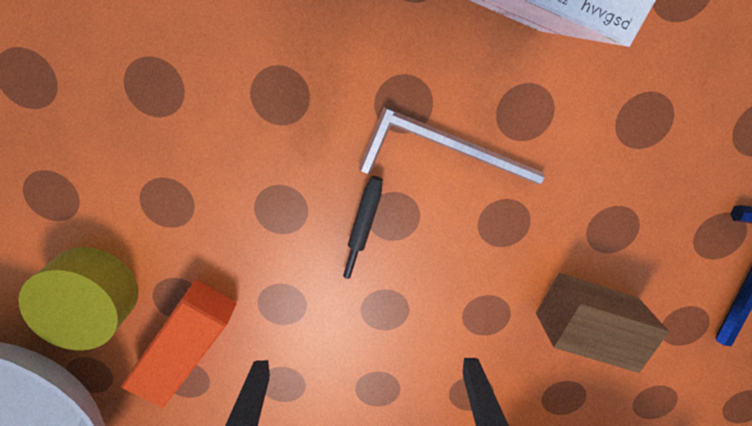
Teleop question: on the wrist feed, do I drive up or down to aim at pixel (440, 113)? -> Up.
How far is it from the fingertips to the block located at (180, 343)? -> 0.115 m.
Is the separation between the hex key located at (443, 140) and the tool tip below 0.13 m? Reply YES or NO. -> YES.
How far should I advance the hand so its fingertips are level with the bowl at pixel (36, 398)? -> 0.078 m.
